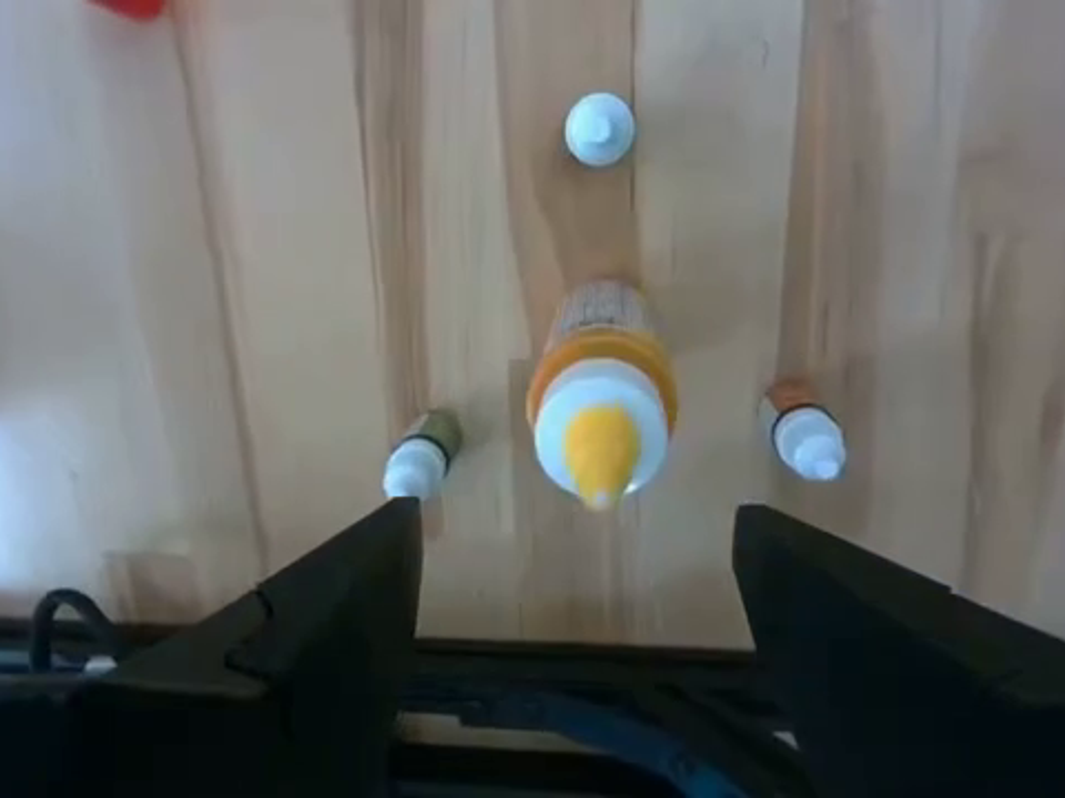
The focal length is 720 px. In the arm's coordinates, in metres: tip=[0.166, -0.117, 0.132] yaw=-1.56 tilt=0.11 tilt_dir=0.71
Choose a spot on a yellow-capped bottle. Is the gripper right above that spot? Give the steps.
Yellow-capped bottle: pixel (600, 404)
Spot straight below the gripper: (578, 472)
Error right in the image ~ 0.004 m
Error up in the image ~ 0.011 m
Image right, in the arm's axes = (cos(yaw), sin(yaw)) = (cos(-1.56), sin(-1.56)) = (0.011, -1.000)
Image up, in the arm's axes = (-sin(yaw), cos(yaw)) = (1.000, 0.011)
Move = error right * image right + error up * image up = 0.004 * (0.011, -1.000) + 0.011 * (1.000, 0.011) = (0.011, -0.004) m
New position = tip + move = (0.166, -0.117) + (0.011, -0.004) = (0.177, -0.121) m
Length of the move = sqrt(0.011**2 + (-0.004)**2) = 0.012 m
Lined up (within 0.02 m)? 0.012 < 0.02, so yes
